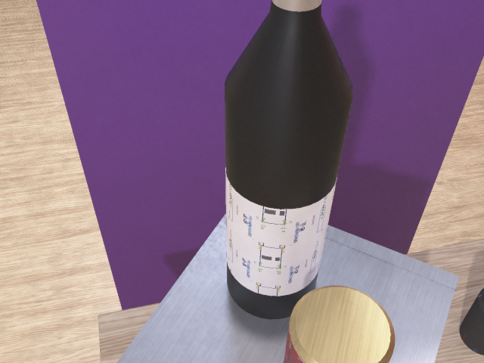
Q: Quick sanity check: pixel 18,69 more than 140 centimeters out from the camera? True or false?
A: true
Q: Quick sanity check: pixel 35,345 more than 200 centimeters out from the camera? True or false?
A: false
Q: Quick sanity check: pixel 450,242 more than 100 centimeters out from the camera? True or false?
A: true
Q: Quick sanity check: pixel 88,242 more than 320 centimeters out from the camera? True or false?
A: false
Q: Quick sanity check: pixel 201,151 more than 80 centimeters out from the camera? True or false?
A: true
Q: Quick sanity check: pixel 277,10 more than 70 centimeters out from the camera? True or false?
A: false
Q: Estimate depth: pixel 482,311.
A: Its depth is about 70 centimeters.
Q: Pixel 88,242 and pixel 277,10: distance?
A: Approximately 160 centimeters.
